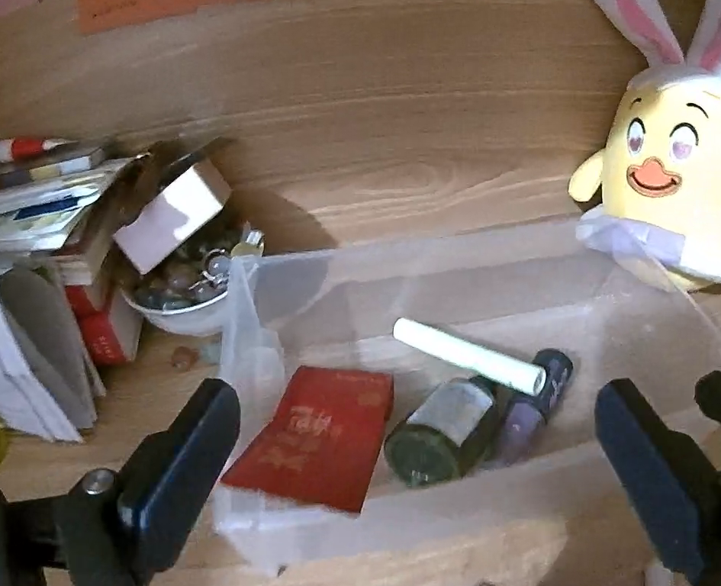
- depth diff the surface at [538, 414] - the surface at [266, 525] (cm): 8.0
- camera-to-surface at [339, 151] distance (cm): 34.6
- closer one (the surface at [200, 349], the surface at [118, 507]): surface at [118, 507]
- the surface at [448, 48] distance from lens (cm): 30.6
- the surface at [125, 166] distance from lens (cm): 26.7
- the surface at [266, 525] distance from the surface at [118, 507] (cm): 9.4
